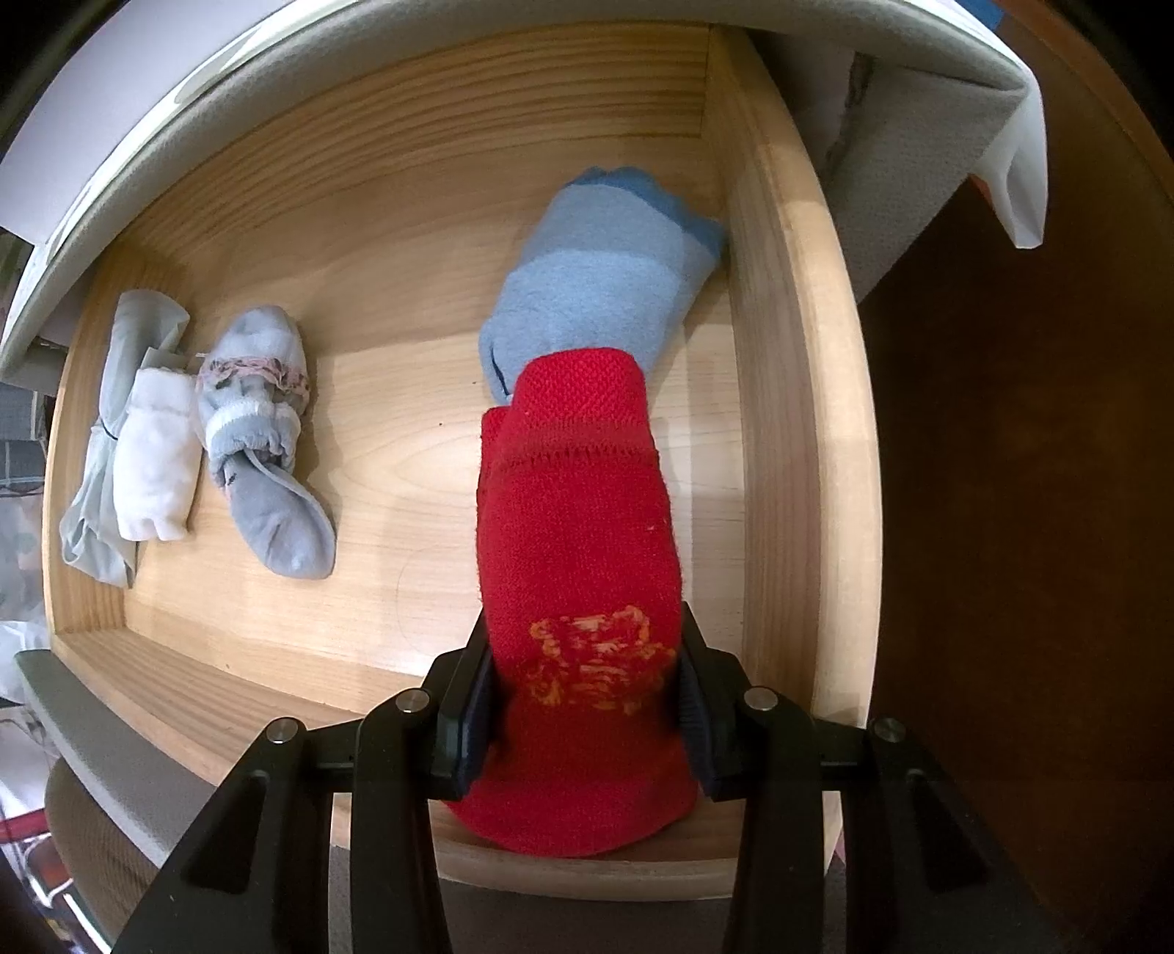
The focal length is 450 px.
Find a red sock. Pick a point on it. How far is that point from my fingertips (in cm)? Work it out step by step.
Where the fingertips would meet: at (587, 622), depth ~ 12.9 cm
Red sock: at (577, 555), depth ~ 8.6 cm
Forward = object depth - fingertip depth = 8.6 - 12.9 = -4.3 cm
Right of the fingertips ~ -0.2 cm
Down from the fingertips ~ -2.5 cm
Total distance = sqrt(forward**2 + right**2 + down**2) = sqrt((-4.3)**2 + (-0.2)**2 + (-2.5)**2) = 5.0 cm
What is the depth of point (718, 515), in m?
0.13
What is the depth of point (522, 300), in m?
0.12
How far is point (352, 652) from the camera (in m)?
0.14
